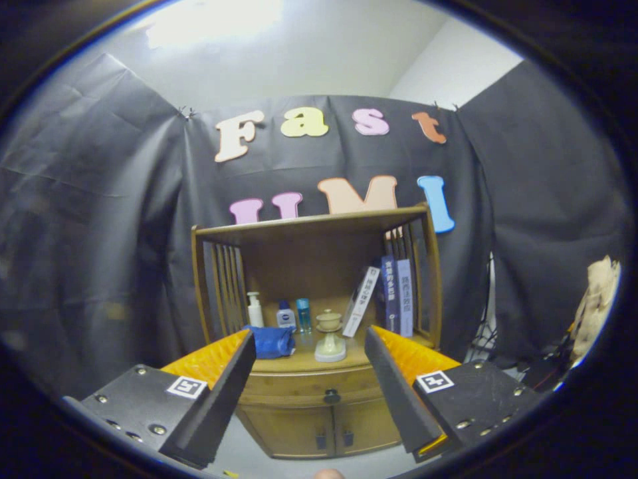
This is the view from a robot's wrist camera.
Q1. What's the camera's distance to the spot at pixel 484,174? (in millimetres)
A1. The spot at pixel 484,174 sits about 951 mm away.

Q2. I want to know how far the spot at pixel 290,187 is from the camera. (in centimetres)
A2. Roughly 85.8 cm from the viewpoint.

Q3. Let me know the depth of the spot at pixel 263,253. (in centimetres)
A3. Its depth is about 77.3 cm.

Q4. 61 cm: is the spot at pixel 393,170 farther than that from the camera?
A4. yep

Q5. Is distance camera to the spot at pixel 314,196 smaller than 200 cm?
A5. yep

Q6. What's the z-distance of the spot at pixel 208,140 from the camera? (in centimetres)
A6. I'd estimate 90.5 cm.

